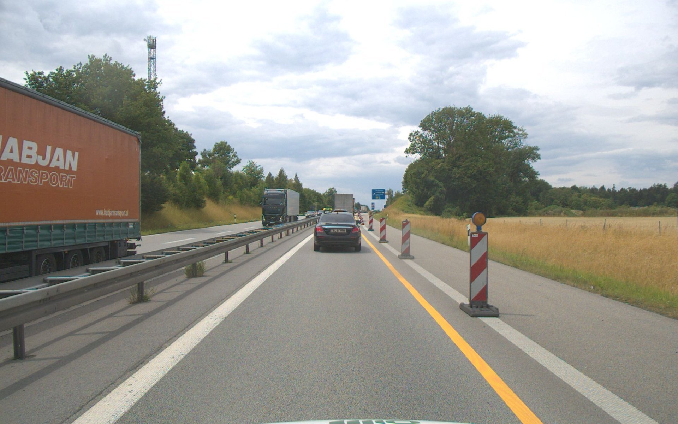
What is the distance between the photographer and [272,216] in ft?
204

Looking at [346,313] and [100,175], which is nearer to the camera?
[346,313]

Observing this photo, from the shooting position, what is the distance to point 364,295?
10.6 meters

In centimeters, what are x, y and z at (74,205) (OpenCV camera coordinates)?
(-636, -7, 1341)

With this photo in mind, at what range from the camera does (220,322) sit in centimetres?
779

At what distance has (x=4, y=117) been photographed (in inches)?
415

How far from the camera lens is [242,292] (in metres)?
10.8

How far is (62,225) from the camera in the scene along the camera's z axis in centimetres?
1270

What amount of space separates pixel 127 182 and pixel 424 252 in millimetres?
10569

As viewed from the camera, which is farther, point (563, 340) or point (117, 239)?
point (117, 239)

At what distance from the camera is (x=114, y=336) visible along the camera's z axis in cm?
731

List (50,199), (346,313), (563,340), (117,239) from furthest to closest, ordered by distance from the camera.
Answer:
(117,239) > (50,199) > (346,313) > (563,340)

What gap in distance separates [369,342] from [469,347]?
45.0 inches

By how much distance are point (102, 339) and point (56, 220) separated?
6351 millimetres

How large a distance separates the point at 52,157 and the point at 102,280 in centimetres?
586

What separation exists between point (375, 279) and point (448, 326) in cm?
531

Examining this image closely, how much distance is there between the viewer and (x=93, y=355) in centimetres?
627

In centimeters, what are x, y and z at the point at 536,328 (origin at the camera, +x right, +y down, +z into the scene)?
(255, 152, 759)

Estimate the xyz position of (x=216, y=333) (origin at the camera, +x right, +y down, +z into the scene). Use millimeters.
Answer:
(-1602, 1482, 7131)

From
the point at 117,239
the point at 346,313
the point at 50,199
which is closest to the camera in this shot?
the point at 346,313

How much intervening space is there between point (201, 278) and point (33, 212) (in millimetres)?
3972

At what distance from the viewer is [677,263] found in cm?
1661

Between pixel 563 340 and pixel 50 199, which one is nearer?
pixel 563 340
